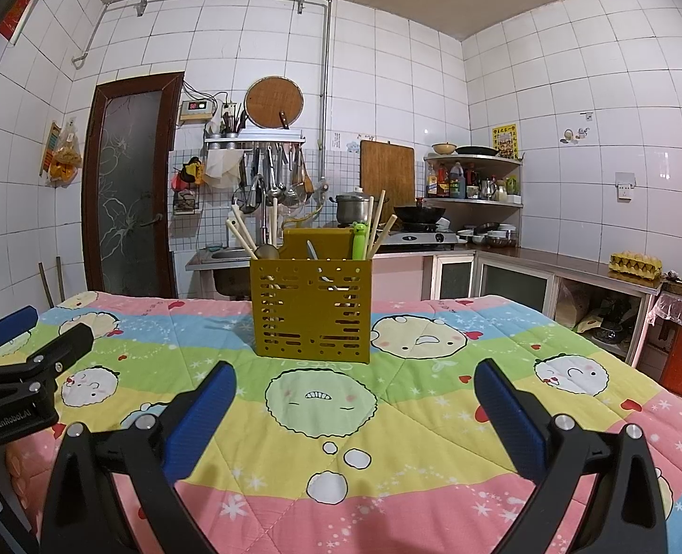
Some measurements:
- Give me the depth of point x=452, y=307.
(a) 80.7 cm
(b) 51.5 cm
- (b) 51.5 cm
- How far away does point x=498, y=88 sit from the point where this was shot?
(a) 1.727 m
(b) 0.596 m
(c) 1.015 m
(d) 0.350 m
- (a) 1.727 m
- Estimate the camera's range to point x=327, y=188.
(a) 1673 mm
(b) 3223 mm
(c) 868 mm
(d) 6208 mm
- (a) 1673 mm
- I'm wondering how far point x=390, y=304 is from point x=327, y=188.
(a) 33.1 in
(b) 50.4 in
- (b) 50.4 in
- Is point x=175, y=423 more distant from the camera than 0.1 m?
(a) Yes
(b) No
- (b) No
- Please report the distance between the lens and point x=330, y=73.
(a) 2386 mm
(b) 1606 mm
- (b) 1606 mm
